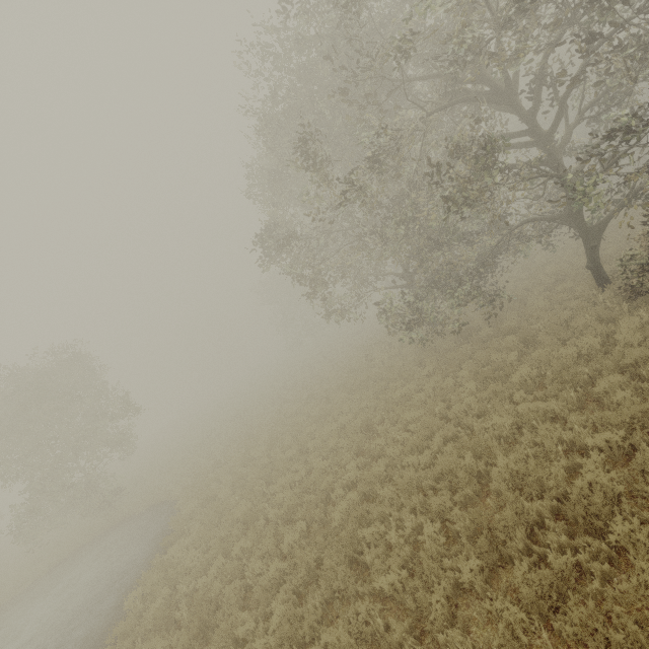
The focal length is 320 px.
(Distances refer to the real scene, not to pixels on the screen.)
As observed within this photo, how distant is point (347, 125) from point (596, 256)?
1078 cm

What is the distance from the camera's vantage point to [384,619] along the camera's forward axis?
18.2 ft

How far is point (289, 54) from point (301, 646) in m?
19.7

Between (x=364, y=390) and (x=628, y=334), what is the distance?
10230 millimetres

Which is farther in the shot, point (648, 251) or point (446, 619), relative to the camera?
point (648, 251)

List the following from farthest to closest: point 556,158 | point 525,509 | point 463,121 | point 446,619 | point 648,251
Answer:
1. point 463,121
2. point 556,158
3. point 648,251
4. point 525,509
5. point 446,619

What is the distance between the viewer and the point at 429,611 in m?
4.92

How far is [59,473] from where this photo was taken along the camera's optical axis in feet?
61.2

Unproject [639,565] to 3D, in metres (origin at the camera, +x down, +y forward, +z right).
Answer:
(2.94, 3.96, 3.84)

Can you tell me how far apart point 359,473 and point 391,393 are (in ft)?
15.8

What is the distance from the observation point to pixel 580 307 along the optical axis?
11578 millimetres

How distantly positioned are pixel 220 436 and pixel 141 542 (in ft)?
31.3

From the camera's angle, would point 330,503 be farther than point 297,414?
No

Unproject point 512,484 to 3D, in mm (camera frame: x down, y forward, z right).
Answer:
(3270, 6645, 3852)

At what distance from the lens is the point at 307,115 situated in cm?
1725

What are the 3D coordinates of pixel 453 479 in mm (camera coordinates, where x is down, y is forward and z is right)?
(3330, 6988, 2784)

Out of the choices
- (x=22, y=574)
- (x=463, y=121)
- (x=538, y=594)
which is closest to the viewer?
(x=538, y=594)

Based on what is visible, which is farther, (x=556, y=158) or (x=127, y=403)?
(x=127, y=403)

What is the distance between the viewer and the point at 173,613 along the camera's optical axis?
8.04 metres

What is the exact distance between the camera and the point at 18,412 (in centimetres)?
1883

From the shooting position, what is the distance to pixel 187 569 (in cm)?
1010
